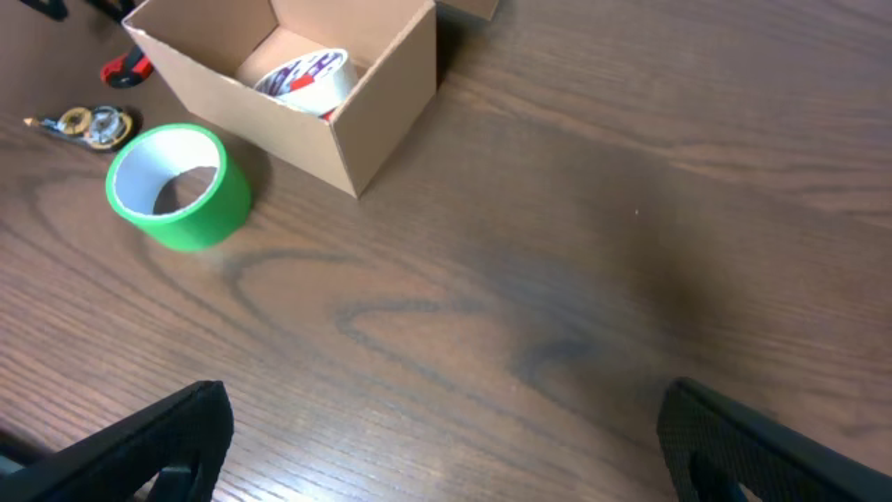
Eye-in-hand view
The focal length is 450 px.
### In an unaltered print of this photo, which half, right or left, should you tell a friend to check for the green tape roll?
left

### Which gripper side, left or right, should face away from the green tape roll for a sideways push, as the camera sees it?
right

